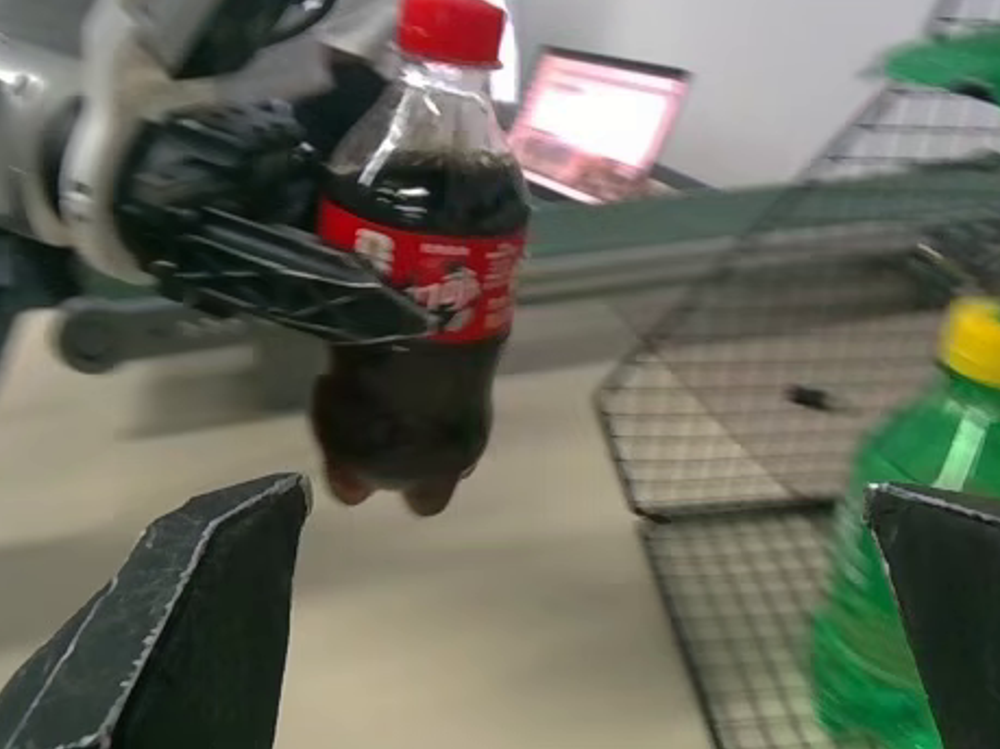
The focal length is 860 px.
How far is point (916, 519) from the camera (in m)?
0.093
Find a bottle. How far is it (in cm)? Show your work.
Location: (423, 186)
Opposite edges: (319, 233), (517, 265)
Apparent span = √((517 - 319)² + (265 - 233)²) = 201 px
Physical span ≈ 5.9 cm
Depth = focal length × physical span / apparent span = 860 × 5.9 / 201 = 25.2 cm
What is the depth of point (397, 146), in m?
0.238
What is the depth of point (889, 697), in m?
0.284
